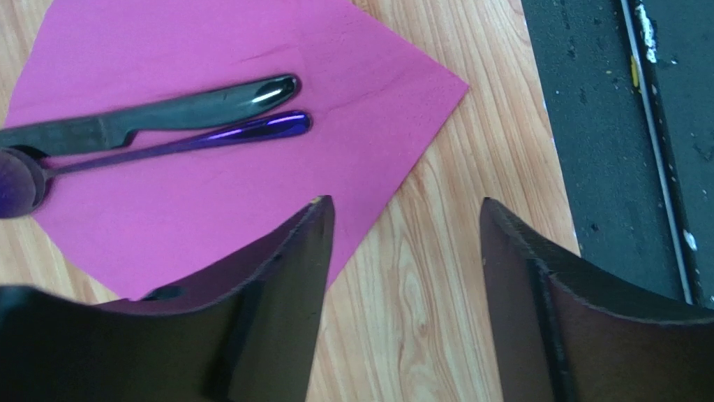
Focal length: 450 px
<question>With a tolerance of 5 cm, is the gripper pointed at the pink napkin at 187,15? Reply YES or NO.</question>
<answer>NO</answer>
<question>The dark purple spoon at 7,179 is on the left or the right of the end effector?</question>
<answer>Confirmed: left.</answer>
<question>In a straight line, how far is the knife at 78,135 from the fingertips? I need it in cm.</question>
<answer>Approximately 19 cm.</answer>
<question>How far forward until the jaws are level with the dark purple spoon at 7,179? I need it in cm.</question>
<answer>About 6 cm.</answer>
<question>Along the tool's pointing axis, how far past the tip is the pink napkin at 187,15? I need it in cm.</question>
<answer>Approx. 10 cm.</answer>
